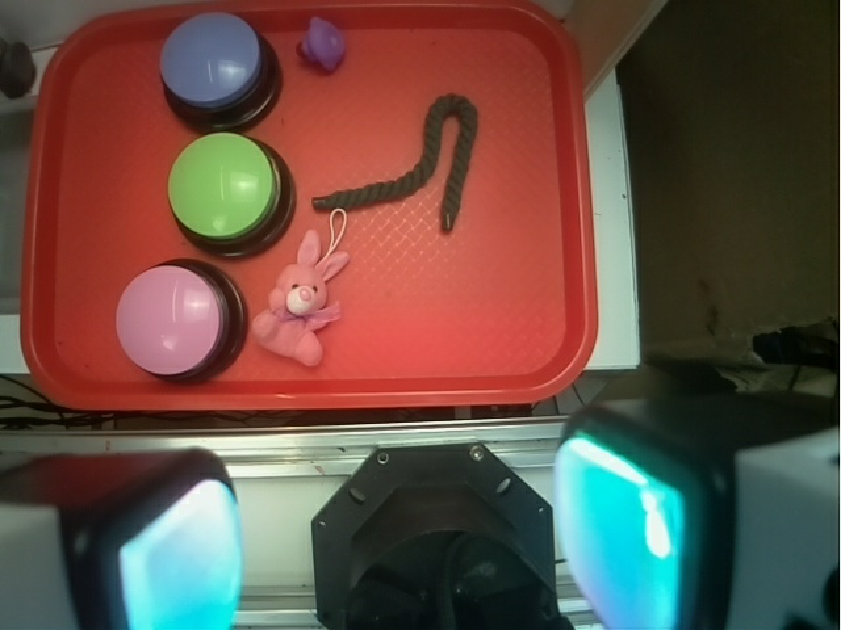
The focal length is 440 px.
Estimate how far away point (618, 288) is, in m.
0.32
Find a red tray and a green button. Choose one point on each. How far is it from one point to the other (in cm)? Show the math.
Red tray: pixel (471, 315), depth: about 30.9 cm
Green button: pixel (224, 183), depth: about 27.5 cm
Gap in the image plane: about 18.5 cm
Depth gap = 30.9 - 27.5 = 3.4 cm
Distance = sqrt(gap in the image plane^2 + depth gap^2) = sqrt(18.5^2 + 3.4^2) = 18.8 cm
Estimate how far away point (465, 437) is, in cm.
28.9
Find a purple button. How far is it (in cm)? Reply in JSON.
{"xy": [212, 53], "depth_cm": 28.4}
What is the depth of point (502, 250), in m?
0.31
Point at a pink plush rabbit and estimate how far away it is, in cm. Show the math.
Location: (284, 328)
Edges: (279, 354), (336, 252)
Size in pixels = sqrt((336 - 279)^2 + (354 - 252)^2) = 117 px
True size: about 8.0 cm
Depth = focal length * true size / size in pixels = 440 * 8.0 / 117 = 30.1 cm
